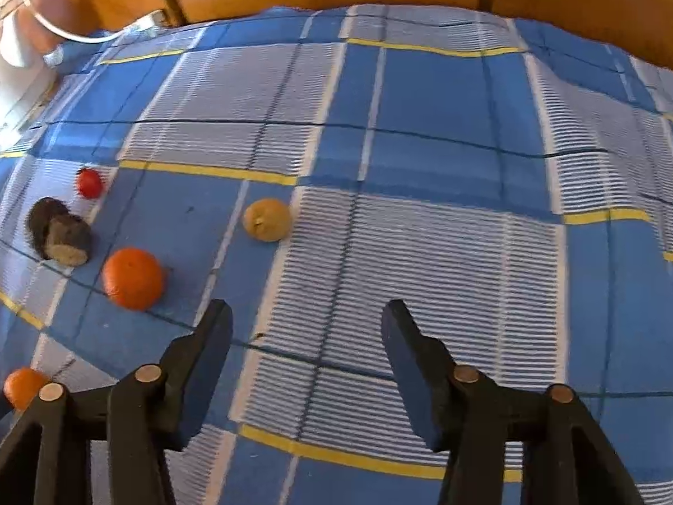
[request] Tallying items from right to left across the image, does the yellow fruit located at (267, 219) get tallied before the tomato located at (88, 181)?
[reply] yes
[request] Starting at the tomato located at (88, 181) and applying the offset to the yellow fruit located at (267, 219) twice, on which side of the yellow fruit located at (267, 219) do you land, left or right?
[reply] right
